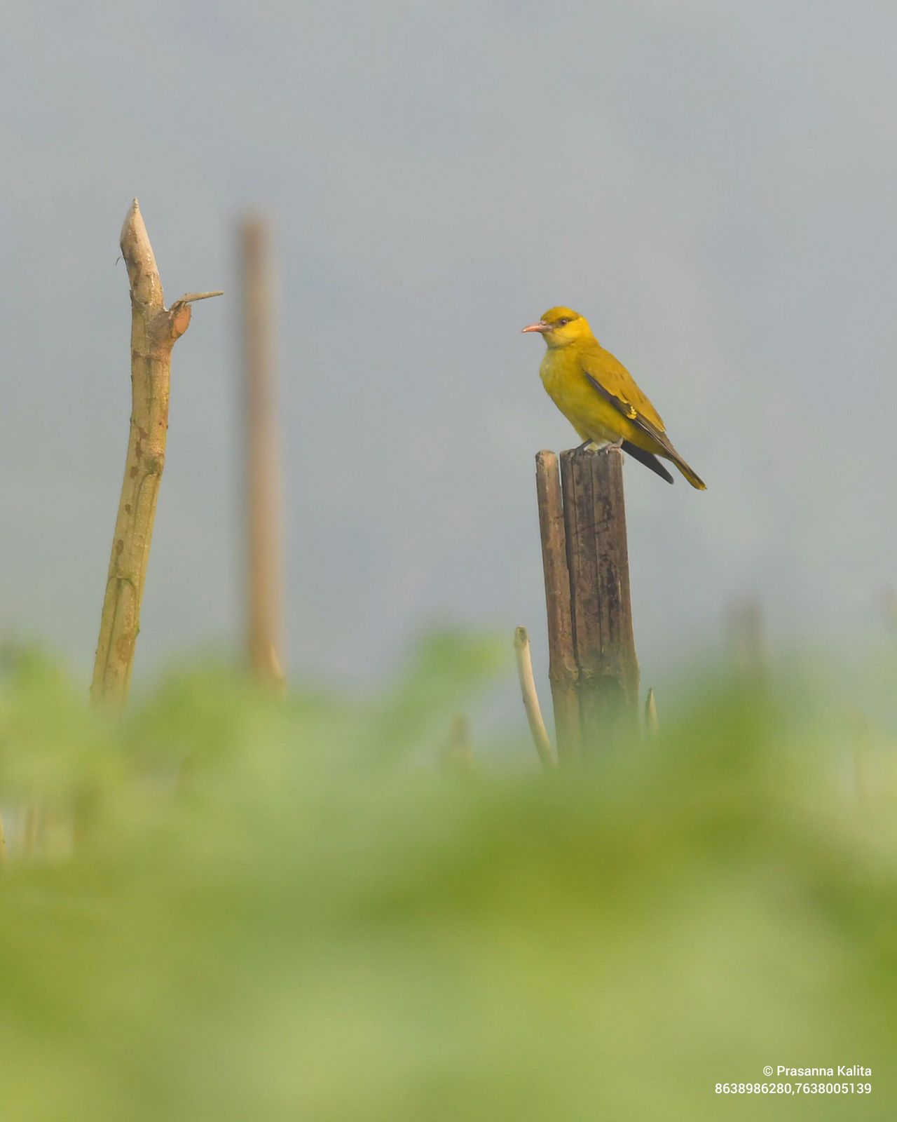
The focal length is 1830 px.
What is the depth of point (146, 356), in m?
2.053
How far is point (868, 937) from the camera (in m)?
1.297
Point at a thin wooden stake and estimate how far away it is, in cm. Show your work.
Pixel: (138, 458)
Edges: (115, 700), (134, 199)
Apparent span = sqrt((134 - 115)^2 + (700 - 199)^2) = 501 px
Real span: about 54.7 cm
Distance = focal length * real span / apparent span = 1830 * 54.7 / 501 = 199.8 cm
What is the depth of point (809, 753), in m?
1.290
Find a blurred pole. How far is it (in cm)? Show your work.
Pixel: (261, 454)
Edges: (254, 216), (270, 684)
Apparent span = sqrt((270 - 254)^2 + (684 - 216)^2) = 468 px
Real span: about 50.3 cm
Distance = focal length * real span / apparent span = 1830 * 50.3 / 468 = 196.7 cm
